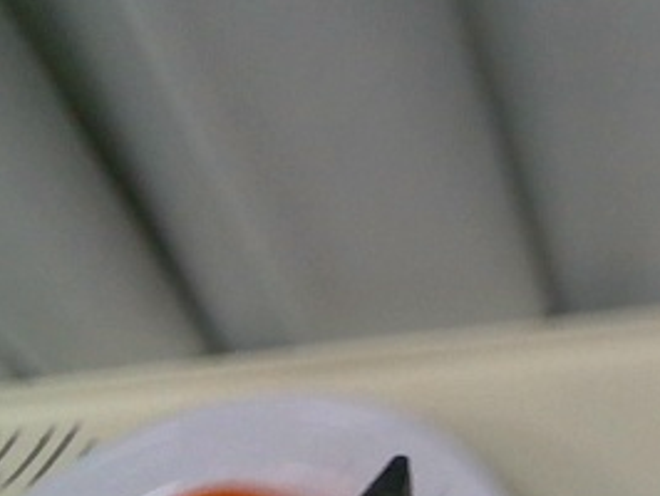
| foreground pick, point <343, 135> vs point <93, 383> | point <343, 135> |
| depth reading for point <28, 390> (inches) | 18.3 |
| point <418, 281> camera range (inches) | 14.7 |
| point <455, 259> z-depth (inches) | 14.3 |
